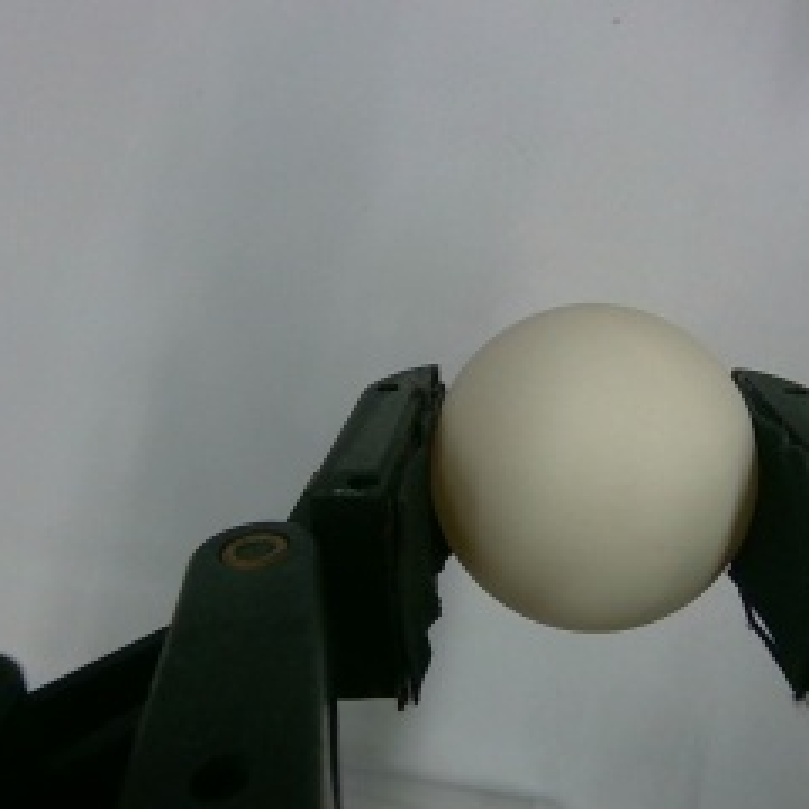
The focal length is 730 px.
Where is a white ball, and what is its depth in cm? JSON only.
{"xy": [591, 456], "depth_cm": 7.0}
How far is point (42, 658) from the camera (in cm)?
22.3
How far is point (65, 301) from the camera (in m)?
0.233
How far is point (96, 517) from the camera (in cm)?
22.7
